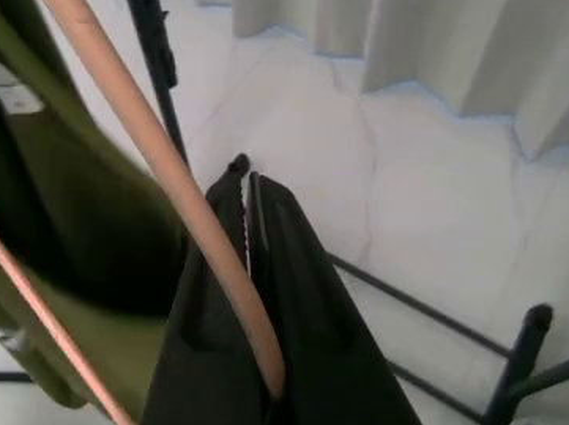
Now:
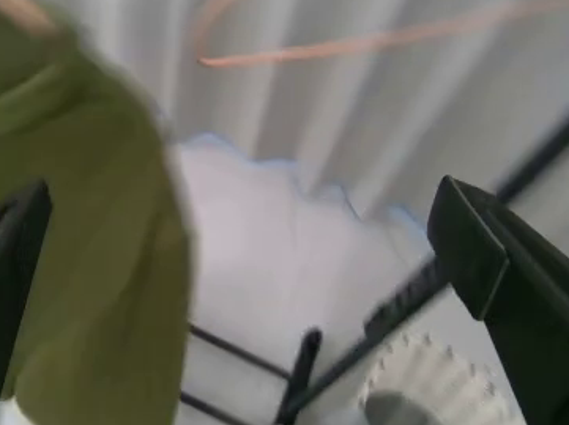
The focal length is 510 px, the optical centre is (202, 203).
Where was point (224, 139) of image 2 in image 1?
[429, 89]
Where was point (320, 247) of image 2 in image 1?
[548, 214]
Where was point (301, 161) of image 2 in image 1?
[523, 117]
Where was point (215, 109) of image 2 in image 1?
[418, 58]
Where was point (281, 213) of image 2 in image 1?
[498, 174]
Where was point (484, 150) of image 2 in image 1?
out of view
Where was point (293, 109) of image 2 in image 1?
[522, 52]
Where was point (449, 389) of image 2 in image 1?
out of view
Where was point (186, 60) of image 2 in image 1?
[391, 4]
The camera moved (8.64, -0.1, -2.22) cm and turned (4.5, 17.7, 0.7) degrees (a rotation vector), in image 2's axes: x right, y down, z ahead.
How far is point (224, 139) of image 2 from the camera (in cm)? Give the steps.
Same point in image 1: (429, 89)
Lens distortion: small
With the camera's turn undone = (429, 89) rotated by (-4.5, -17.7, -0.7) degrees = (255, 136)
Parallax in x = 255 − 224 = 31 px
Pixels from centre = 255 − 202 = 53 px
Depth = (focal length × move right − pixels from centre × move ahead) ÷ parallax = (510 × 8.64 − 53 × (-2.22)) ÷ 31 = (4406.4 − (-117.66)) ÷ 31 = 4524.06 ÷ 31 = 145.9 cm
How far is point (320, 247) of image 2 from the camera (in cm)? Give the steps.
Same point in image 1: (548, 214)
Lens distortion: too large to triangulate
Depth by eye ≈ 127.1 cm
